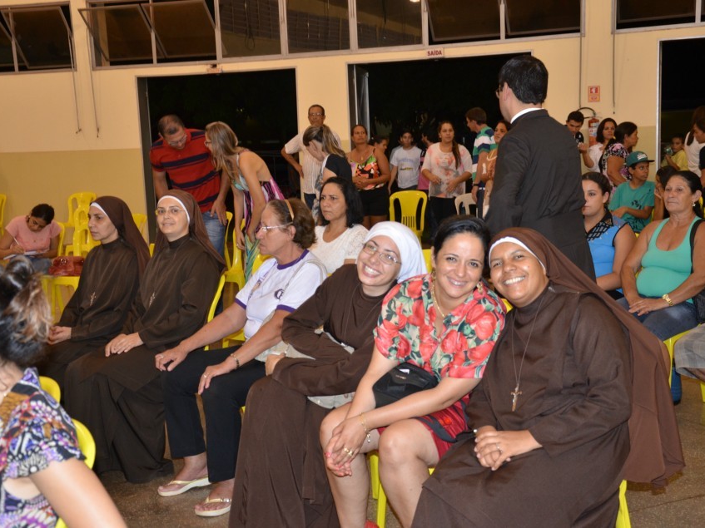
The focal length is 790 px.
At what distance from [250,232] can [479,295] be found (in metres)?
2.76

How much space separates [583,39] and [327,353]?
7.46 metres

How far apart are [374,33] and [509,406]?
27.5ft

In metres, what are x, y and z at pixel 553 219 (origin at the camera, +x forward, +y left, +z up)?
(3.46, -0.88, 0.20)

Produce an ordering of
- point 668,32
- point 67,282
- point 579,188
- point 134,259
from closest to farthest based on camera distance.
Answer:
point 579,188, point 134,259, point 67,282, point 668,32

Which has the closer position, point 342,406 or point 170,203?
point 342,406

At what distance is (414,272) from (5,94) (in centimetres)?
1033

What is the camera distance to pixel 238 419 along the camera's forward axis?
11.2 feet

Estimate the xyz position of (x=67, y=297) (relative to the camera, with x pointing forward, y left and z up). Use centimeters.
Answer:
(788, 282, -33)

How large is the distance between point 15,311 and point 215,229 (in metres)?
4.50

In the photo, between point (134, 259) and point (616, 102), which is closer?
point (134, 259)

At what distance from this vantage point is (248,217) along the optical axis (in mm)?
5561

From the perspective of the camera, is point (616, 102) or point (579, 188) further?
point (616, 102)

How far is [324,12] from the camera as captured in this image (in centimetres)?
1033

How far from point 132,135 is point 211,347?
255 inches

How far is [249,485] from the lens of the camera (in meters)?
2.99

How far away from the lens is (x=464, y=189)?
9109mm

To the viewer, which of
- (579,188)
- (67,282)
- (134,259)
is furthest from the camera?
(67,282)

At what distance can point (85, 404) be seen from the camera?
3777mm

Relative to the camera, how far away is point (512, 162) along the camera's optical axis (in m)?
3.37

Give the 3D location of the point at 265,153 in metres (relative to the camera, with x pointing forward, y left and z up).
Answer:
(12.71, 1.38, 1.77)

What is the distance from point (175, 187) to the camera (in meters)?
6.72

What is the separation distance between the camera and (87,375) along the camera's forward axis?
3.75m
